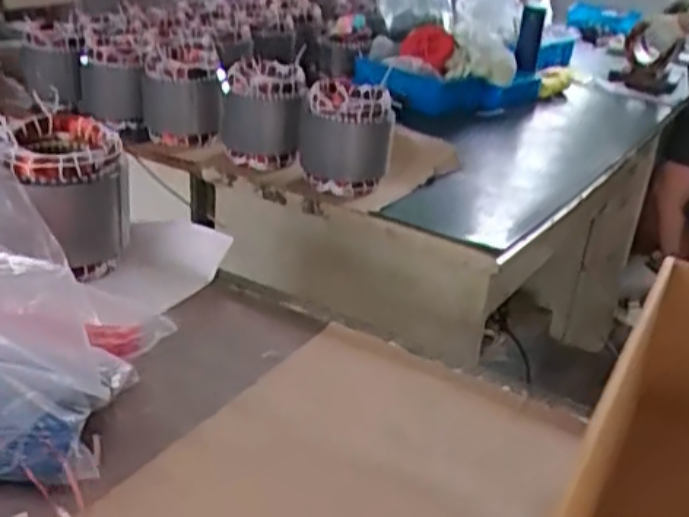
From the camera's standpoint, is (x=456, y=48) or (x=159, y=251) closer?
(x=159, y=251)

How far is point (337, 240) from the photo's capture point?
1.436 m

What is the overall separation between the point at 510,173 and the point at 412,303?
92.3 centimetres

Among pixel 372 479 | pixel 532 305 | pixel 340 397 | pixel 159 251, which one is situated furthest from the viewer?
pixel 532 305

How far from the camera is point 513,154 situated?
221.6 centimetres

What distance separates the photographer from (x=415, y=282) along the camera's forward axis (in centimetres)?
141.7

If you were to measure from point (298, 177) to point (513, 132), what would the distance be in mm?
891

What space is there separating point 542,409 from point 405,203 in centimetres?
73.2

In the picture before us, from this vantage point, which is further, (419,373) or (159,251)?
(159,251)

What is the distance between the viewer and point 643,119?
277.1 centimetres

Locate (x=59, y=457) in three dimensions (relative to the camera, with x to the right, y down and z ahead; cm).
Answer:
(-23.6, 16.4, 67.2)

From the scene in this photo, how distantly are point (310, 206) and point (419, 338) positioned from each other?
30.6 centimetres

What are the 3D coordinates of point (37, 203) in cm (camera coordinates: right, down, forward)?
(-33.9, -6.0, 90.3)

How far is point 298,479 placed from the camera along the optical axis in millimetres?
670

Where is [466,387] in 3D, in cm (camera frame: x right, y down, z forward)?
(12.6, 13.4, 84.7)

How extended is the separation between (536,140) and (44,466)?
181.9 centimetres

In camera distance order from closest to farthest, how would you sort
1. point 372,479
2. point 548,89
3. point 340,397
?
point 372,479 → point 340,397 → point 548,89

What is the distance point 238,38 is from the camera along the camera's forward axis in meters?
1.954

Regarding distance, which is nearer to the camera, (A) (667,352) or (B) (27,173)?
(A) (667,352)

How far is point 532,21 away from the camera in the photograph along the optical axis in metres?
2.432

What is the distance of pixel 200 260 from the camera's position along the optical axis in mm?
1018

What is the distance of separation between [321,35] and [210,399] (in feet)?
5.411

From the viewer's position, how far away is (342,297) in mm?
1465
